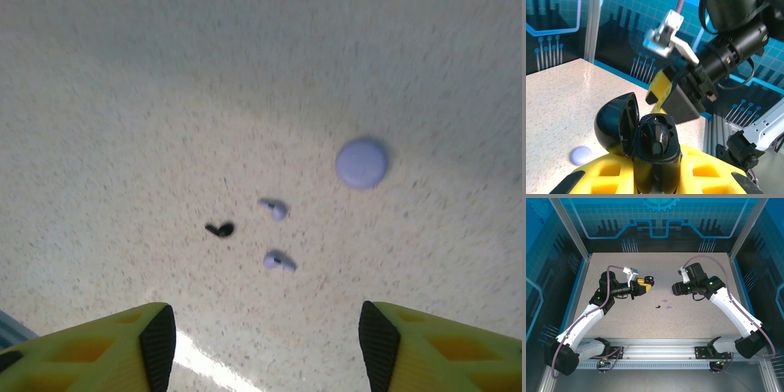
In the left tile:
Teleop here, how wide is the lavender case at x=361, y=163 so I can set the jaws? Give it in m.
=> Around 0.049 meters
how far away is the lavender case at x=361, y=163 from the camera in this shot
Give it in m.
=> Around 0.306 meters
